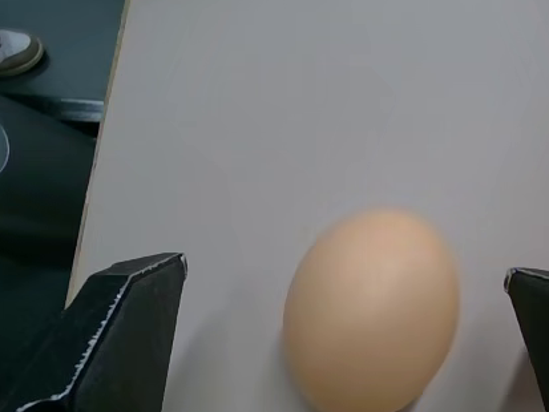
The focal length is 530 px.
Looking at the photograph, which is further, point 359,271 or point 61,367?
point 359,271

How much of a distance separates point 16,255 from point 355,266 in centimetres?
28.8

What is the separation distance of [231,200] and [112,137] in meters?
0.038

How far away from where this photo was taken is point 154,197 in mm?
144

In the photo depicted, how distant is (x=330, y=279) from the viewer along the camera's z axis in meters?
0.104

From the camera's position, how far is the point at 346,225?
11.1 centimetres

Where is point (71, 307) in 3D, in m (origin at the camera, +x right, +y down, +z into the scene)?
(-0.026, 0.013, 0.069)

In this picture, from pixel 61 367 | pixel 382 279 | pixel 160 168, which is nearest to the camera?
pixel 61 367

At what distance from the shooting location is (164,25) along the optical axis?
16.8 cm

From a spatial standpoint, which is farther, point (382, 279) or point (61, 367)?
point (382, 279)

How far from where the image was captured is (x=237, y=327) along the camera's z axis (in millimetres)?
127

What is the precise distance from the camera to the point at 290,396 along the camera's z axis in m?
0.120

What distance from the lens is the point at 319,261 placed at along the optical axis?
108 mm

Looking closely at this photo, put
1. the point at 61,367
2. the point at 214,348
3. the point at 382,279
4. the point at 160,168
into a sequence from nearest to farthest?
the point at 61,367
the point at 382,279
the point at 214,348
the point at 160,168

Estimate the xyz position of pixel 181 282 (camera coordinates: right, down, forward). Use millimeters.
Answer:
(-18, 15, 102)

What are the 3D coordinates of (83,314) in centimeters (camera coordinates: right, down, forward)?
(-2.4, 1.4, 6.8)

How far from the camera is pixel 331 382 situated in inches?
3.95

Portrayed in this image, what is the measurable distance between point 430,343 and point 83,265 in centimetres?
8.6

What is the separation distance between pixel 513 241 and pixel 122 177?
106 millimetres

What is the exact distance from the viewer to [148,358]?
0.255ft

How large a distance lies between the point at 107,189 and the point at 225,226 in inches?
1.31

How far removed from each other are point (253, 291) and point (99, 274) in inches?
2.32
